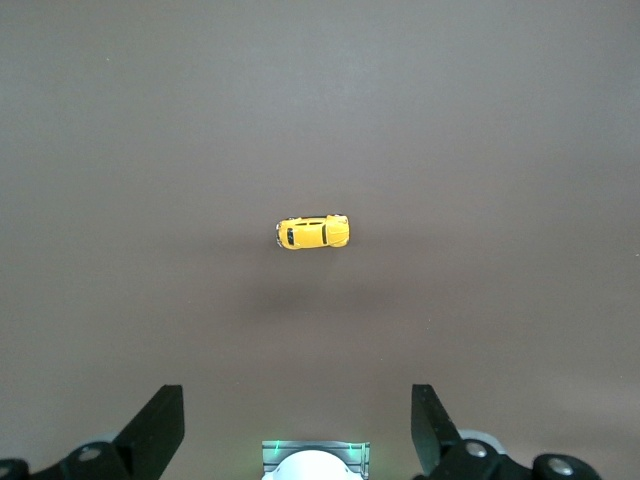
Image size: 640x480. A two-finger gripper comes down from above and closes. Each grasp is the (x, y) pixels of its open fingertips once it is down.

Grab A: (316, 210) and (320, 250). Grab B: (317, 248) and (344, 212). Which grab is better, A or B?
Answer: A

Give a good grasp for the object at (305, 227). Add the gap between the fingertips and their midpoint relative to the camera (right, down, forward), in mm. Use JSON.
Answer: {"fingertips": [[311, 211], [313, 249]], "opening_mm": 60, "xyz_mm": [-16, -21, 590]}

